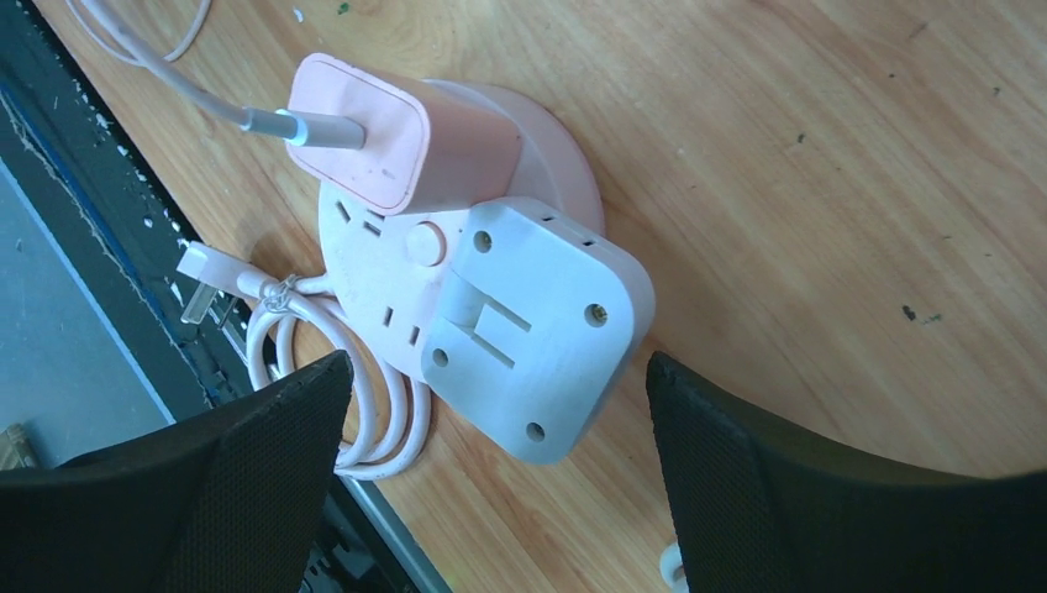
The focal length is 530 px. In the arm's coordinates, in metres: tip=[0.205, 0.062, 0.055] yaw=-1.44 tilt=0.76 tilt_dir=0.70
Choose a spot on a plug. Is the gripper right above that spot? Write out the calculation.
Plug: pixel (543, 318)
Going straight down, the gripper lands at: (497, 363)
Offset right in the picture ≈ 0.016 m
Offset up in the picture ≈ 0.016 m
Picture right, in the arm's axes = (cos(yaw), sin(yaw)) = (cos(-1.44), sin(-1.44)) = (0.130, -0.991)
Picture up, in the arm's axes = (-sin(yaw), cos(yaw)) = (0.991, 0.130)
Move = offset right × picture right + offset up × picture up = 0.016 × (0.130, -0.991) + 0.016 × (0.991, 0.130) = (0.018, -0.014) m
New position = tip + move = (0.205, 0.062) + (0.018, -0.014) = (0.223, 0.048) m
Distance to move = √(0.018² + (-0.014)²) = 0.023 m
Lined up (within 0.02 m)? 0.023 ≥ 0.02, so no
